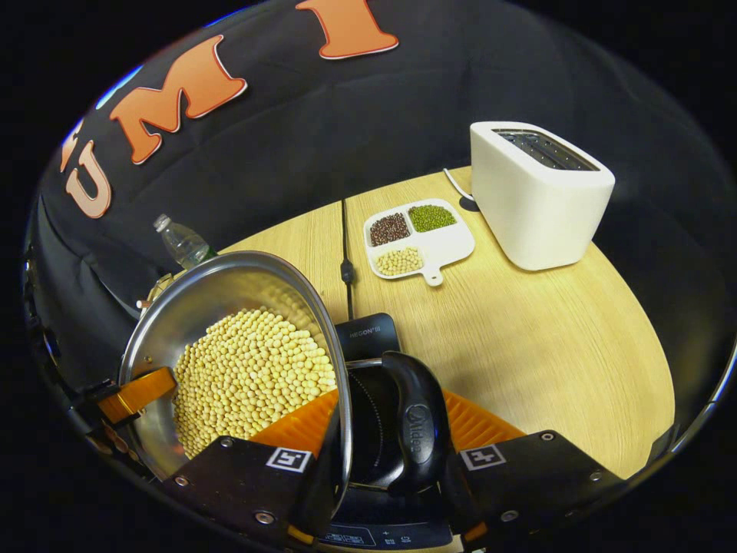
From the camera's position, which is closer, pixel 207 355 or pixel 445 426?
pixel 445 426

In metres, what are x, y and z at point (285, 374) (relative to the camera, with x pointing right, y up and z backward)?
(-0.062, -0.082, -0.162)

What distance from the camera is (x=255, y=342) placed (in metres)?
0.185

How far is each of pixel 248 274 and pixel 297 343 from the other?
7.4 cm

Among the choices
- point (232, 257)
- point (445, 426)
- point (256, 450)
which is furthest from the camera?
point (232, 257)

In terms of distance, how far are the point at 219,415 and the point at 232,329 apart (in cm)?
9.1

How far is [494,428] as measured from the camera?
2.90 inches

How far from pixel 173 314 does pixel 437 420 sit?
0.252 m

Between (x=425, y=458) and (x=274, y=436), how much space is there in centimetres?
6.1

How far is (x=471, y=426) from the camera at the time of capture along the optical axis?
0.256 feet

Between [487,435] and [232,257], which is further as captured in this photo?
[232,257]

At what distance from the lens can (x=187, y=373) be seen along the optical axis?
179 millimetres

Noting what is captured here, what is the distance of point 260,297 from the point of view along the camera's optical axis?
7.78 inches

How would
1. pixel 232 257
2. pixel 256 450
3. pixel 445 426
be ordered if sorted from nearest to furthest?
pixel 256 450 < pixel 445 426 < pixel 232 257

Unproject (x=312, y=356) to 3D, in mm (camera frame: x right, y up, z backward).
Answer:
(-41, -65, -165)

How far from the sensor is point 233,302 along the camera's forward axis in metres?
0.207

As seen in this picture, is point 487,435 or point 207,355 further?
point 207,355

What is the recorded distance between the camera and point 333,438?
7.8 cm

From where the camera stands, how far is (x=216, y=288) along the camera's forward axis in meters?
0.197

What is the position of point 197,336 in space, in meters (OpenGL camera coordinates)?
(-0.182, -0.070, -0.207)

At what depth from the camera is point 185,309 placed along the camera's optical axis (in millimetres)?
194

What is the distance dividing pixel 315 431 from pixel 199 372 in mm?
174
